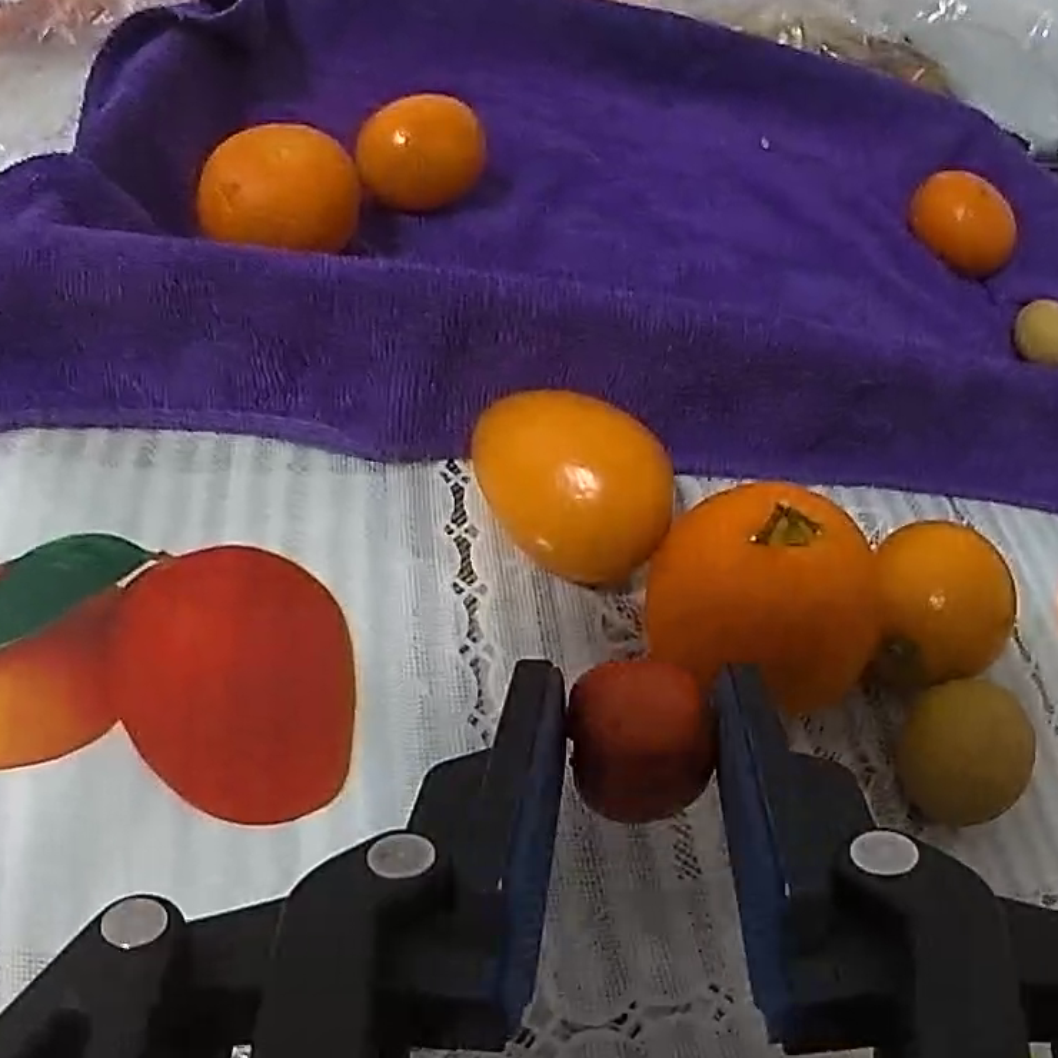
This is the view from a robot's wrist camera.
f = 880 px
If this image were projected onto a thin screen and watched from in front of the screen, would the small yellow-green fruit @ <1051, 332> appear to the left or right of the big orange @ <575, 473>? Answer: Right.
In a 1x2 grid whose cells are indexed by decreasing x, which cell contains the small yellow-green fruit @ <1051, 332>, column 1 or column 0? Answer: Column 0.
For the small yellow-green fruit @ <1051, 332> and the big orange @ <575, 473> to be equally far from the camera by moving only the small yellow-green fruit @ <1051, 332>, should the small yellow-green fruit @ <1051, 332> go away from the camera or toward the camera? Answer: Toward the camera.
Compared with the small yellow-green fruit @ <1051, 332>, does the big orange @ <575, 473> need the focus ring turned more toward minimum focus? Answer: Yes.
